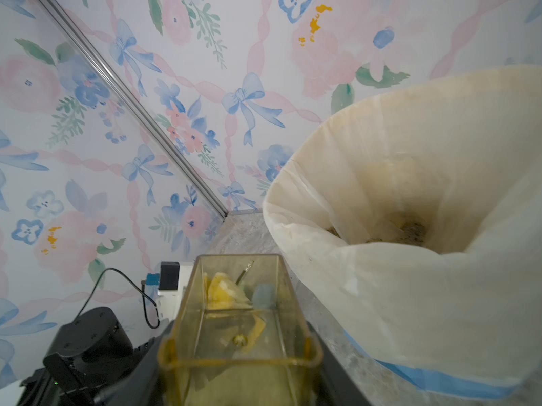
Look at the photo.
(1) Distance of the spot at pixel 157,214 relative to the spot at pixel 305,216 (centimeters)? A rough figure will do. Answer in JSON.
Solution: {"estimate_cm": 67}
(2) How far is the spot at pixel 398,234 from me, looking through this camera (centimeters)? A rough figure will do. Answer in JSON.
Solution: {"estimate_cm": 45}
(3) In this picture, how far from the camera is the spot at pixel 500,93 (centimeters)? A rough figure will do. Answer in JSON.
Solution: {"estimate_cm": 26}
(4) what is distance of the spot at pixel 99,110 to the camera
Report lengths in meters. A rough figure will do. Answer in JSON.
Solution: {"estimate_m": 0.68}
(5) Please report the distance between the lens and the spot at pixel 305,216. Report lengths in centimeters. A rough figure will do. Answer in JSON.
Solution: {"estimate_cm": 33}
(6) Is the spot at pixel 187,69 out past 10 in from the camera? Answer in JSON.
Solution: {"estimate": true}
